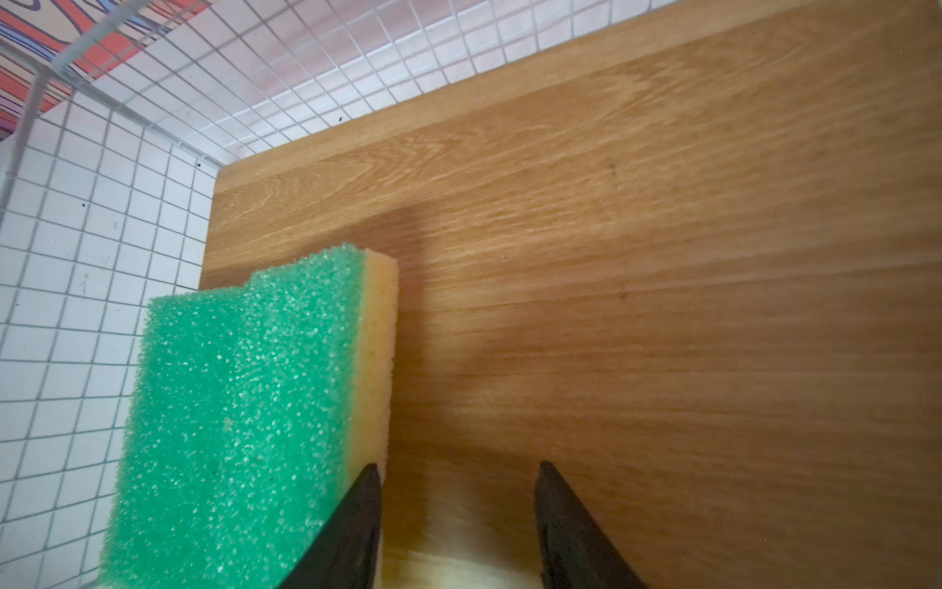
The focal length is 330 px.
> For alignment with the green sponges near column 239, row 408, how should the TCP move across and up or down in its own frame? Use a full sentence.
Relative to where the gripper currently aims, the green sponges near column 239, row 408 lie 77 mm to the left and 2 mm up.
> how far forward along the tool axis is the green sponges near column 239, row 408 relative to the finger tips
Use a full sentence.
For the fingertips to be even with the green sponges near column 239, row 408, the arm must advance 24 mm.
